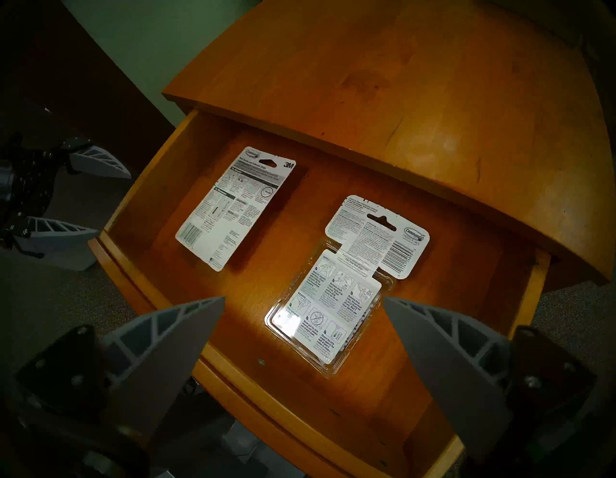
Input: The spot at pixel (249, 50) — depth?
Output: approx. 29.1 cm
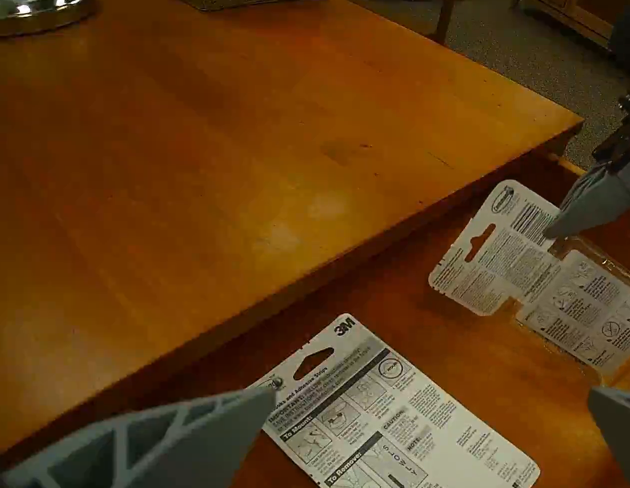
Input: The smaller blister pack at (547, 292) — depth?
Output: approx. 30.9 cm
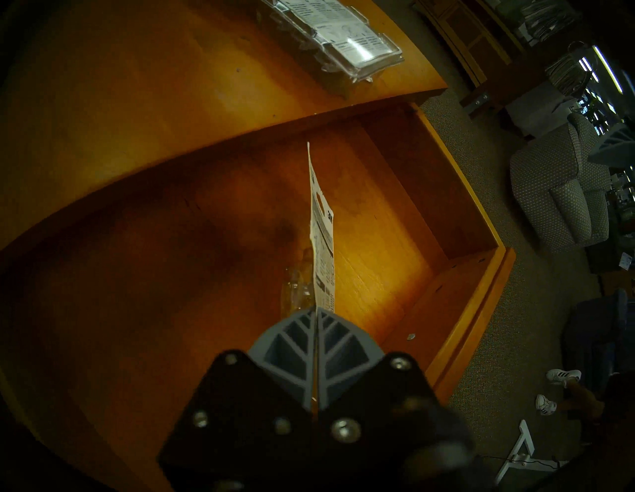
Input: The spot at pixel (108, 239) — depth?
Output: approx. 16.7 cm
